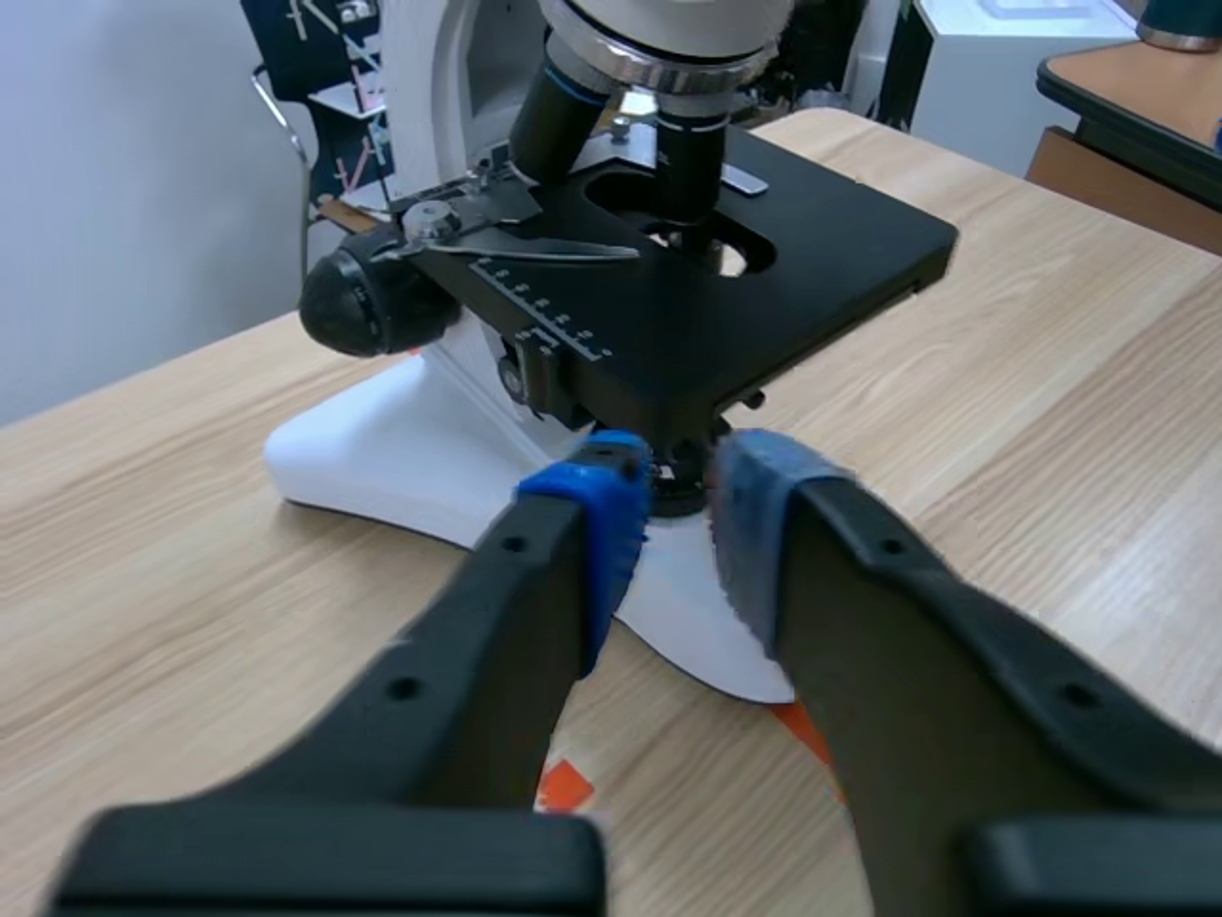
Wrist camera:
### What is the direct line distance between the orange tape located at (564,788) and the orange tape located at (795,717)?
approximately 10.3 cm

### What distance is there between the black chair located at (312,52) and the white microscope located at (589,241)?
approximately 115.5 cm

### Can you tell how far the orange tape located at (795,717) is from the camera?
approximately 32.4 cm

